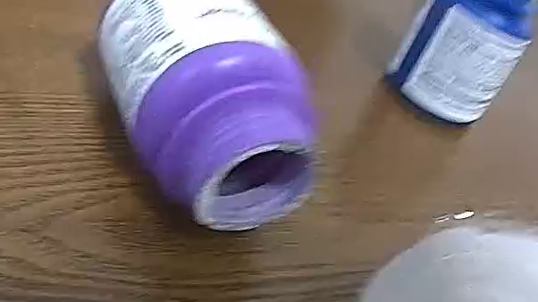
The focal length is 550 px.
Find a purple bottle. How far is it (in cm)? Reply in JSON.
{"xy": [208, 85], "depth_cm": 16.2}
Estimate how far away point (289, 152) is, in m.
0.179
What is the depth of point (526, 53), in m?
0.465
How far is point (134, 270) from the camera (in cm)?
17.7
